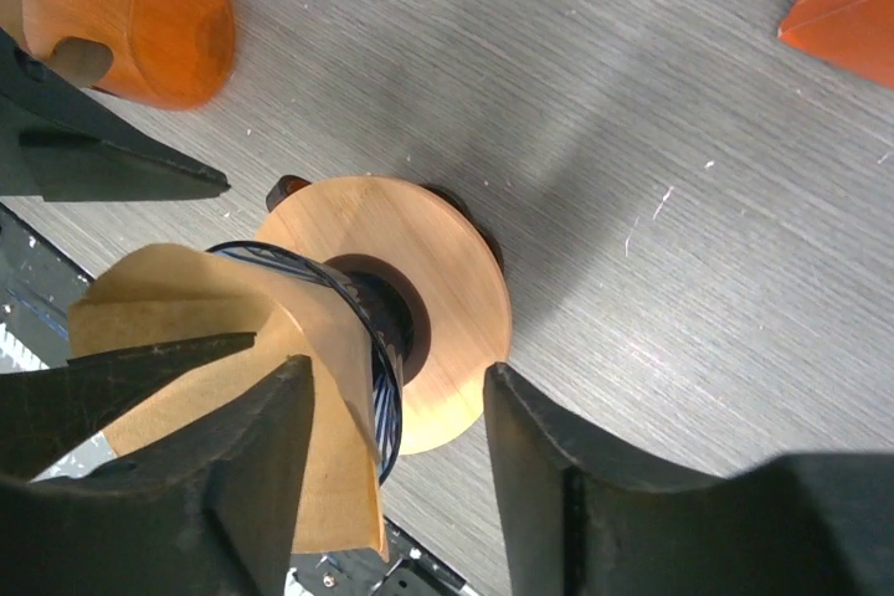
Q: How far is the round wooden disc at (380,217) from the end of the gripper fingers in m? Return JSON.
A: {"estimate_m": 0.076}
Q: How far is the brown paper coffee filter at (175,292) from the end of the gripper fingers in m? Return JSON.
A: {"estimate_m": 0.067}
